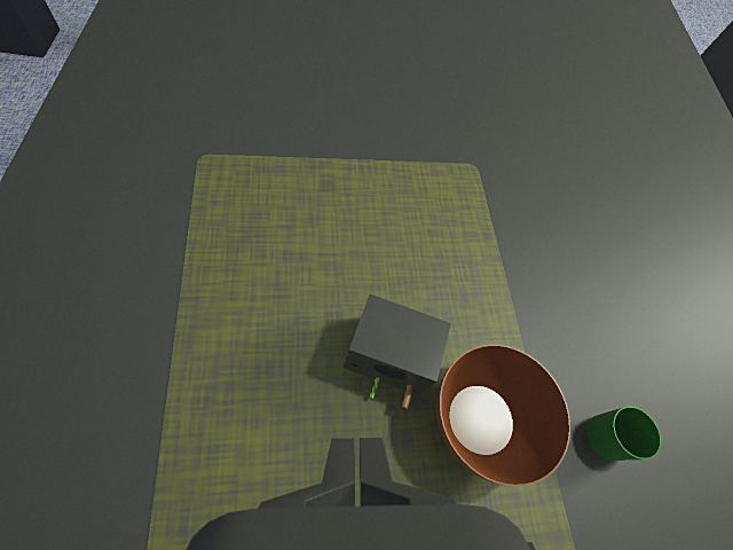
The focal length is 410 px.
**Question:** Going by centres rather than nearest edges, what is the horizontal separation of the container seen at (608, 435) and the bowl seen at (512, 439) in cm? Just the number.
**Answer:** 14.5

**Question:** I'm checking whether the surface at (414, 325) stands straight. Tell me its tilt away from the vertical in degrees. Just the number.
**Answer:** 90

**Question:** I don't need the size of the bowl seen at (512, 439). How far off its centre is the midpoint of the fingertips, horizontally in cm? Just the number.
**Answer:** 16.8

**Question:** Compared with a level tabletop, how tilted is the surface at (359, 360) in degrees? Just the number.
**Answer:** 90

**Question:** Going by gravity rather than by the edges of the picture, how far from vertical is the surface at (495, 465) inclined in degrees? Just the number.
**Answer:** 37

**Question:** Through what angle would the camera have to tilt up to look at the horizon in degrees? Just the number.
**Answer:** 62

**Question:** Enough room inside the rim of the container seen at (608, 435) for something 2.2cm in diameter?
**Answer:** yes

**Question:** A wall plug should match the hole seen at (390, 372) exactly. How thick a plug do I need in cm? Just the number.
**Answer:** 3.3

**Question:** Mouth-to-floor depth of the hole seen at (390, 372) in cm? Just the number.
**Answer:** 0.8

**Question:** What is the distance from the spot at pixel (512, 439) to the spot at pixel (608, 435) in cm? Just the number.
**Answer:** 9.3

